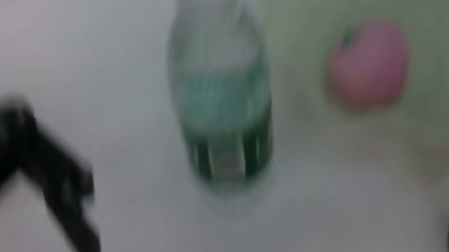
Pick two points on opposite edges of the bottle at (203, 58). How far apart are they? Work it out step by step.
Real span ≈ 5.7 cm
Endpoints: (168, 64), (265, 50)
Apparent span = sqrt((265 - 168)^2 + (64 - 50)^2) = 98 px
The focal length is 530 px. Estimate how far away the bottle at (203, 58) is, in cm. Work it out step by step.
Distance from the camera = focal length * real span / apparent span = 530 * 5.7 / 98 = 30.8 cm
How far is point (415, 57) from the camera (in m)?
0.467
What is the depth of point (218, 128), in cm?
30.6
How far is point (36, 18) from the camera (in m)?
0.516
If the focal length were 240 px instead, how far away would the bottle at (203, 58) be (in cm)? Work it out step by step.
Distance from the camera = focal length * real span / apparent span = 240 * 5.7 / 98 = 14.0 cm
